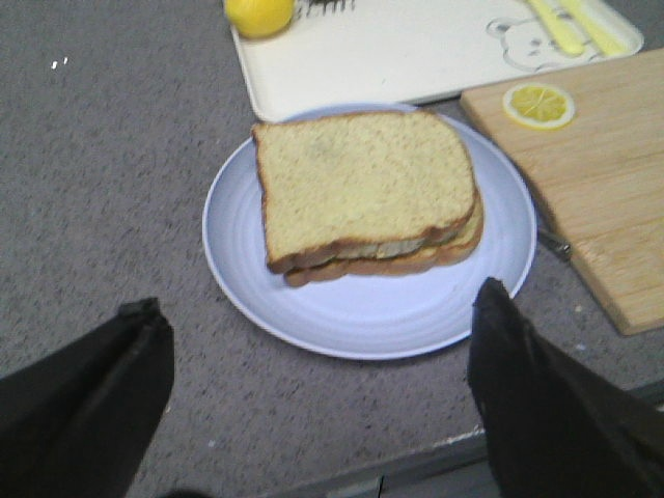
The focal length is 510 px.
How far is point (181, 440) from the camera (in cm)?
29.2
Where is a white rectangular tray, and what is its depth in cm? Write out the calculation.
Position in the image: (344, 51)
Edge pixels: (242, 66), (543, 28)
Apparent size = sqrt((543 - 242)^2 + (66 - 28)^2) = 303 px
Real size ≈ 30.2 cm
Distance = focal length * real size / apparent size = 510 * 30.2 / 303 = 50.8 cm
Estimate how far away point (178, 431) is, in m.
0.295
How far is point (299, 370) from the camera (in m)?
0.314
